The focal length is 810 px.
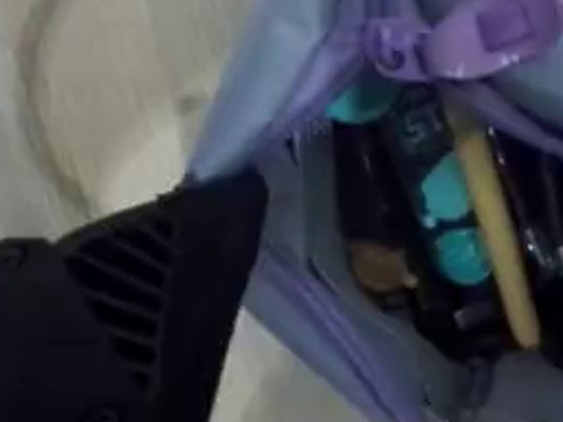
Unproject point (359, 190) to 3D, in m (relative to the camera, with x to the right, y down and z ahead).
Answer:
(0.024, -0.006, 0.244)

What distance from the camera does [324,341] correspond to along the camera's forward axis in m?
0.23

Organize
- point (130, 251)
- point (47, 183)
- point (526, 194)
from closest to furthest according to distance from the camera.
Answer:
point (130, 251) < point (526, 194) < point (47, 183)

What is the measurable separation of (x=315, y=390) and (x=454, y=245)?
104 millimetres

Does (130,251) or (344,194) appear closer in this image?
(130,251)

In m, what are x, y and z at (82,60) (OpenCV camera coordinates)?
(-0.063, -0.050, 0.276)

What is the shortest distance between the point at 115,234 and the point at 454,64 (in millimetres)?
85

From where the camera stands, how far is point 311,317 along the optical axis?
0.23m

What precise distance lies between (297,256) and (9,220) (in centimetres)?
12.7

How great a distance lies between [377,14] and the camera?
193mm

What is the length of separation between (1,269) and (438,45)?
0.10m

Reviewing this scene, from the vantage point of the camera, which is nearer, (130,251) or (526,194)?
(130,251)

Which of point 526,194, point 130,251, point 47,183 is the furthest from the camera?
point 47,183

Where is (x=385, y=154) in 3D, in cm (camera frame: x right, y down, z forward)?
(3.1, -1.6, 23.7)

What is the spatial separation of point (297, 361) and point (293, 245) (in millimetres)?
105

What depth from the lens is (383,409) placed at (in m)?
0.23

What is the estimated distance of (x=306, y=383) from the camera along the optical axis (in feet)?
1.06

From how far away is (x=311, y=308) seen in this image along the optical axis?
227 mm

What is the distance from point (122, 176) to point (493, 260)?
132 mm

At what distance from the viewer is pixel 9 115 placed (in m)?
0.29

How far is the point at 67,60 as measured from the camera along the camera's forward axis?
277mm

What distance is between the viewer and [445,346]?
0.862 ft
